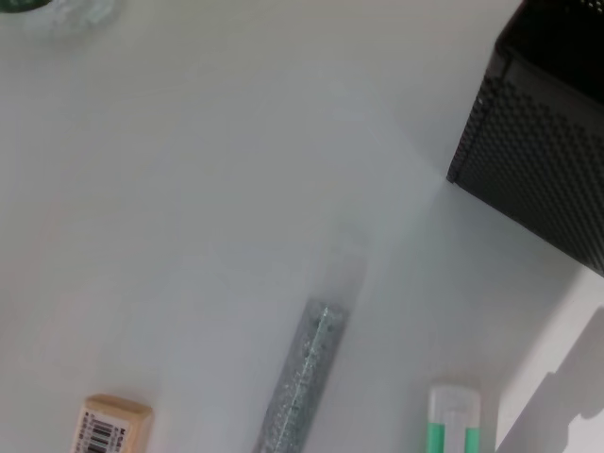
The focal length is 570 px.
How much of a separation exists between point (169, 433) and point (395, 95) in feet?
0.464

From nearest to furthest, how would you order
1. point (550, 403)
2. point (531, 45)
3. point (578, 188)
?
point (531, 45) < point (578, 188) < point (550, 403)

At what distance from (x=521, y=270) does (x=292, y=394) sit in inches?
3.32

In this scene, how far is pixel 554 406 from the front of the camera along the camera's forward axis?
0.181 meters

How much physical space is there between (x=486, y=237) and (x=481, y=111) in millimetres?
82

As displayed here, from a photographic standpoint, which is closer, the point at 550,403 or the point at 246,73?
the point at 550,403

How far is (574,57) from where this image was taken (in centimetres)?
8.8

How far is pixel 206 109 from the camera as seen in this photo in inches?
8.31

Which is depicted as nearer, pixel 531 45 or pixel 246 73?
pixel 531 45

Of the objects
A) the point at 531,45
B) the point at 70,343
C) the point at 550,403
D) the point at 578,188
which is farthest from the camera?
the point at 70,343

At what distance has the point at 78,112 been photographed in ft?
0.720

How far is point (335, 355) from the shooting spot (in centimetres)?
19.4

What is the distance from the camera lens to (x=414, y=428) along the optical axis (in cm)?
18.7

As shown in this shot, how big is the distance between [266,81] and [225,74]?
16mm

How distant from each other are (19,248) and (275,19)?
12.8 centimetres

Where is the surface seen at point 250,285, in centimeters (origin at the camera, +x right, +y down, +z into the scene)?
(-2.0, 2.0, 20.1)

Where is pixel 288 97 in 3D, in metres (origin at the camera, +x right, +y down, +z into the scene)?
(-0.007, -0.047, 0.207)

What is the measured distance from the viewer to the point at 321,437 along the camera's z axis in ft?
0.629

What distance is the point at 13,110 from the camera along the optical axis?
224 mm

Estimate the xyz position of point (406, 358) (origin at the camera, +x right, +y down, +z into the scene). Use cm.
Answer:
(3.2, 4.3, 19.0)

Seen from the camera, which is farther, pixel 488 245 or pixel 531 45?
pixel 488 245

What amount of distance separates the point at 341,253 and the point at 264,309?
0.108ft

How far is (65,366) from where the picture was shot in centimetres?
20.9
